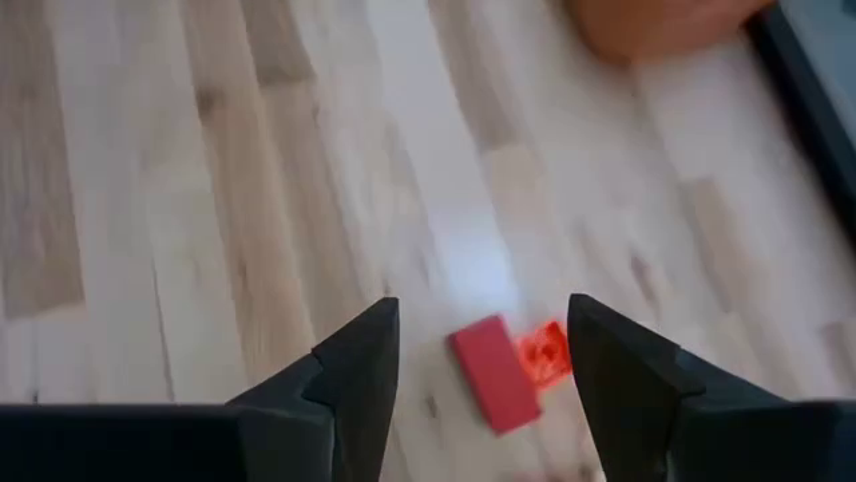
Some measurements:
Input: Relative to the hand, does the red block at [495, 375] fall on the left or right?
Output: Right
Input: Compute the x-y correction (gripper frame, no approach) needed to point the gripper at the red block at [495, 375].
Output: 0.021 meters right, 0.094 meters down
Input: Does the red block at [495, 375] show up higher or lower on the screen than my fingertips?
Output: Lower
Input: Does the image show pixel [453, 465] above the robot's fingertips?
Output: No
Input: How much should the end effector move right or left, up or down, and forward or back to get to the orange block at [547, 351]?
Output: 0.052 meters right, 0.089 meters down, 0.117 meters forward
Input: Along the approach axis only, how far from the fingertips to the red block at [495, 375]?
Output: ~0.101 meters
